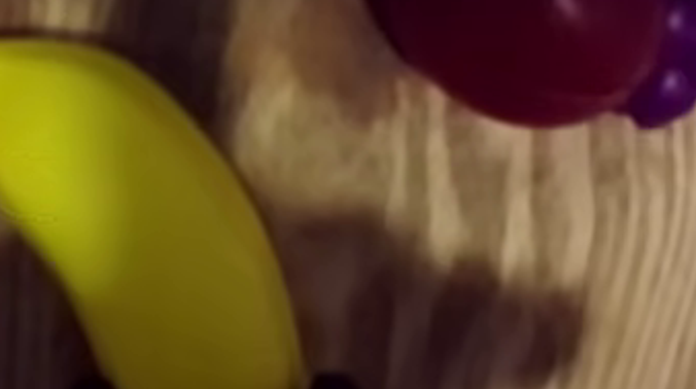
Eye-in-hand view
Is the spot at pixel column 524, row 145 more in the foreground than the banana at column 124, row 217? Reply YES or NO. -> NO
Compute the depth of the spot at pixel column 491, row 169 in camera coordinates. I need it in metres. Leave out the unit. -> 0.157
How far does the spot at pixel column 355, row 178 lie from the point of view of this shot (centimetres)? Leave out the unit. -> 15.0
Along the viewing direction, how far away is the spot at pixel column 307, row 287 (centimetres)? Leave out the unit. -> 15.1
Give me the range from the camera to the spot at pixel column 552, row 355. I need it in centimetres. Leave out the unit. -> 16.5
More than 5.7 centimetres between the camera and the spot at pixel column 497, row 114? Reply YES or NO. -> YES
